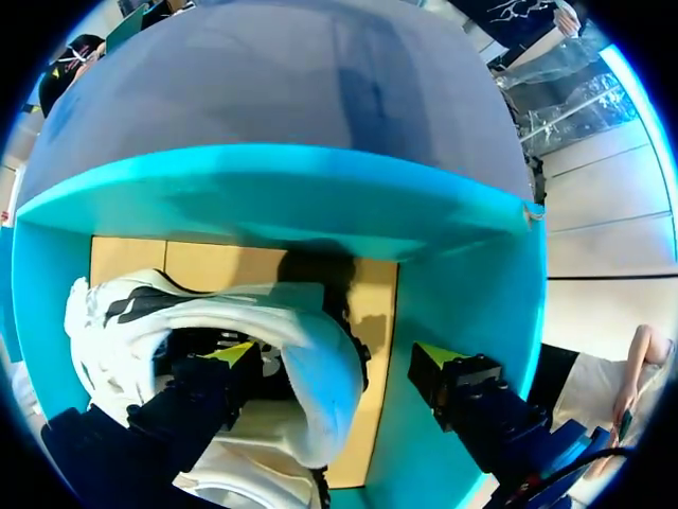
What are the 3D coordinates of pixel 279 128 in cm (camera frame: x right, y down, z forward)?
(-5.7, -12.9, 19.0)

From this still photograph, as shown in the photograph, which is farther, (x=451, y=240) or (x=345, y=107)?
(x=345, y=107)

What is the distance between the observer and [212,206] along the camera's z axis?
0.232 ft

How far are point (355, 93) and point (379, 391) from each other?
0.312 m

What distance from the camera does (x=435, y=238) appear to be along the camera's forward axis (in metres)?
0.094

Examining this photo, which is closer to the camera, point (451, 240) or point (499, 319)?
point (499, 319)

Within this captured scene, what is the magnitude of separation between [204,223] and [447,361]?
0.421ft

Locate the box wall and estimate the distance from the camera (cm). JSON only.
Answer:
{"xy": [266, 203], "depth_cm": 6.8}

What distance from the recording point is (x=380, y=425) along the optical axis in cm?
17.3

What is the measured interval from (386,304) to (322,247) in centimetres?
7.9

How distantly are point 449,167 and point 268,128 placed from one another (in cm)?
19.6

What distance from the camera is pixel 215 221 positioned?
93 millimetres

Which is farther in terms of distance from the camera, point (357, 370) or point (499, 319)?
point (357, 370)

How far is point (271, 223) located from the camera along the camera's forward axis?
0.094 m

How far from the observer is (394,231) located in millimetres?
92

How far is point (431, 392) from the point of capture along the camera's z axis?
0.077 metres

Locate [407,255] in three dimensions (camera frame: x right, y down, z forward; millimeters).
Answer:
(49, -3, 150)

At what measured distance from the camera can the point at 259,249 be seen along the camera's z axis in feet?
0.575
